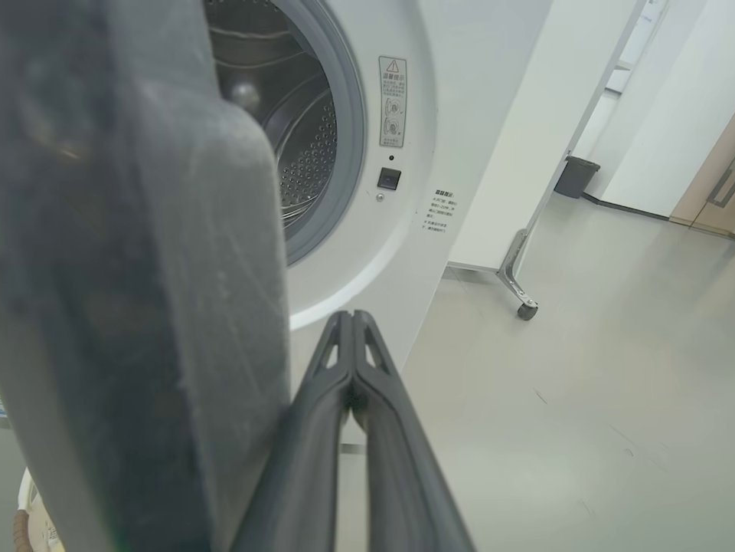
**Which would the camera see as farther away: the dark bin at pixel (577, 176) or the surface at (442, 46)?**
the dark bin at pixel (577, 176)

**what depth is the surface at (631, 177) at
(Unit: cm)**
302.0 cm

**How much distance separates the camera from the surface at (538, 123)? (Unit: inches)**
42.1 in

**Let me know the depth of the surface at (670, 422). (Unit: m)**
0.949 m

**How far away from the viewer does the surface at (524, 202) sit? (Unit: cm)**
120.6 cm

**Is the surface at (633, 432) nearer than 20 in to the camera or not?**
no

